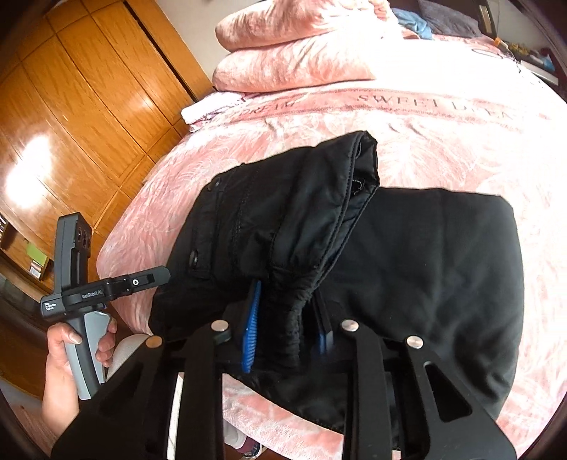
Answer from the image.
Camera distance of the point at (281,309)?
The camera is 11.0 cm from the point at (281,309).

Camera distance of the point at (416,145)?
The camera is 25.8 cm from the point at (416,145).

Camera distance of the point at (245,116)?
The camera is 56.0 cm from the point at (245,116).

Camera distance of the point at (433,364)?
The camera is 5.3 cm from the point at (433,364).

